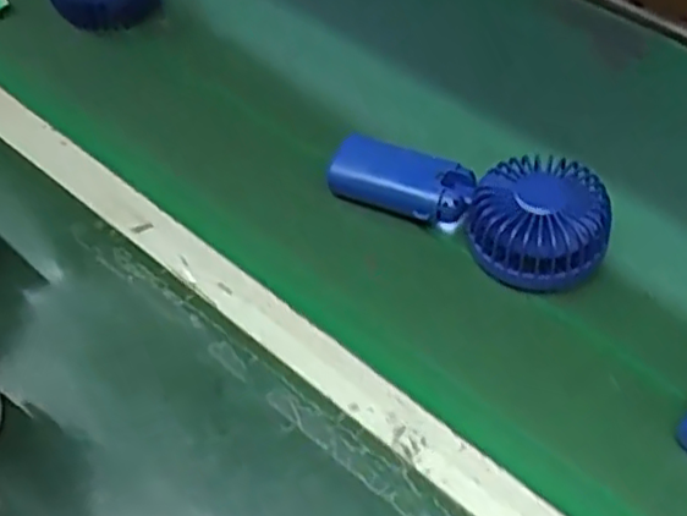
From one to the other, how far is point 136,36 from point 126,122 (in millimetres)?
80

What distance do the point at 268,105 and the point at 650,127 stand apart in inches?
13.64

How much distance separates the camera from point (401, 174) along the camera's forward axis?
51.6cm

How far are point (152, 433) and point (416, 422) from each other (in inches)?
5.58

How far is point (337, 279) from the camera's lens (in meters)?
0.57

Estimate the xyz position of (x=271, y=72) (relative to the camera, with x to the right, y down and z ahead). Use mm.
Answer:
(-62, -164, 727)

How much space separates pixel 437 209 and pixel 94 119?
0.35 m

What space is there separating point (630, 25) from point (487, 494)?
17.01 inches

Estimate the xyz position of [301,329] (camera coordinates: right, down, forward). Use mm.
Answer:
(-24, 42, 471)

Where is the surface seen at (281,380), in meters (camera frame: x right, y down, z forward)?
(-0.034, 0.068, 0.444)

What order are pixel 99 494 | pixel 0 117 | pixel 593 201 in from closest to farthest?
pixel 99 494 < pixel 593 201 < pixel 0 117

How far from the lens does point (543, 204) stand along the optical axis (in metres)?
0.48

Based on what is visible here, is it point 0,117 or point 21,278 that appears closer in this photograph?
point 21,278

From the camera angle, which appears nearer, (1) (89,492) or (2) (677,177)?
(1) (89,492)

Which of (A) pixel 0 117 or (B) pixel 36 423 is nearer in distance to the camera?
(B) pixel 36 423

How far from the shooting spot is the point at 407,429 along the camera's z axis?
427 mm

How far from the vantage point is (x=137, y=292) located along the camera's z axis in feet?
1.58

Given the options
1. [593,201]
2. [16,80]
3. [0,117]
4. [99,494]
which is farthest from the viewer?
[16,80]

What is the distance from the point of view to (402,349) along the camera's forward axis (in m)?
0.53

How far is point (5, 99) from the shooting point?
1.935ft

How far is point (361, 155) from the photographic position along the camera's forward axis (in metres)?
0.53

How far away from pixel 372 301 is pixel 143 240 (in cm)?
15.3

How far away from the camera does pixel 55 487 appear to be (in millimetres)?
421
